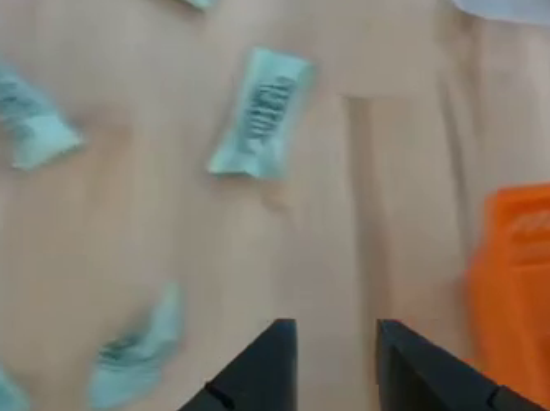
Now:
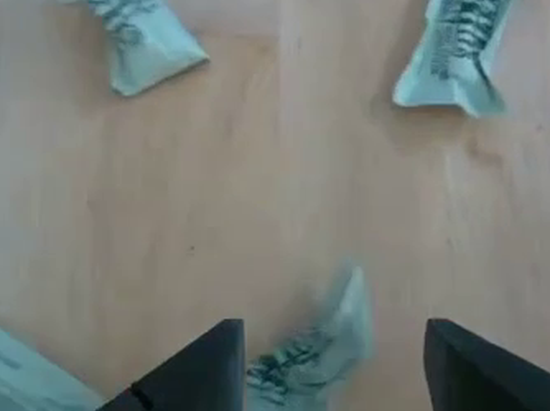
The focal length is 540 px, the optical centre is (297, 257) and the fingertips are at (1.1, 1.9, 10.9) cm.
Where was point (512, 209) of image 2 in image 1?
[292, 243]
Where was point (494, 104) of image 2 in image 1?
[273, 171]
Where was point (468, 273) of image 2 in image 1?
[257, 287]
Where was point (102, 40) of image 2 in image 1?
[4, 136]
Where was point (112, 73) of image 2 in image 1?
[13, 157]
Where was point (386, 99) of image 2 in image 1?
[204, 168]
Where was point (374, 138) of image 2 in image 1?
[197, 196]
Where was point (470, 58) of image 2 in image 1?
[260, 138]
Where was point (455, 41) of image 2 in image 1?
[250, 127]
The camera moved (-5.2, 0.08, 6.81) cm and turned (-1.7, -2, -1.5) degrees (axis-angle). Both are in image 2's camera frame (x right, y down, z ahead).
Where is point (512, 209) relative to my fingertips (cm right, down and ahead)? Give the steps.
Match in image 1: (292, 243)
Lens distortion: small
With the camera's turn undone = (292, 243) rotated by (1.7, 2, 1.5) degrees = (311, 227)
Shift in x = 311 - 512 = -201 px
Pixels from centre = 311 - 297 = 14 px
Depth = (focal length · move right - pixels from centre · move ahead) / shift = (540 · (-5.2) - 14 · 6.81) / (-201) = (-2808 - 95.34) / (-201) = -2903.34 / (-201) = 14.4 cm
Right of the camera = (x - centre x) · depth / focal length = (512 - 297) · 14.4 / 540 = 5.7 cm
Down from the camera = (y - centre y) · depth / focal length = (209 - 257) · 14.4 / 540 = -1.3 cm
From the fingertips = (right, down, depth) - fingertips = (5.7, -1.3, 14.4) - (1.1, 1.9, 10.9) = (4.6, -3.2, 3.5) cm
Between the fingers? no
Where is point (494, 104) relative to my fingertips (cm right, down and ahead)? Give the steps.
Match in image 1: (273, 171)
Lens distortion: small
With the camera's turn undone = (273, 171) rotated by (1.7, 2, 1.5) degrees = (294, 154)
Shift in x = 294 - 494 = -200 px
Pixels from centre = 294 - 297 = -3 px
Depth = (focal length · move right - pixels from centre · move ahead) / shift = (540 · (-5.2) - (-3) · 6.81) / (-200) = (-2808 - (-20.43)) / (-200) = -2787.57 / (-200) = 13.9 cm
Right of the camera = (x - centre x) · depth / focal length = (494 - 297) · 13.9 / 540 = 5.1 cm
Down from the camera = (y - centre y) · depth / focal length = (104 - 257) · 13.9 / 540 = -3.9 cm
From the fingertips = (right, down, depth) - fingertips = (5.1, -3.9, 13.9) - (1.1, 1.9, 10.9) = (4.0, -5.8, 3.0) cm
Between the fingers? no
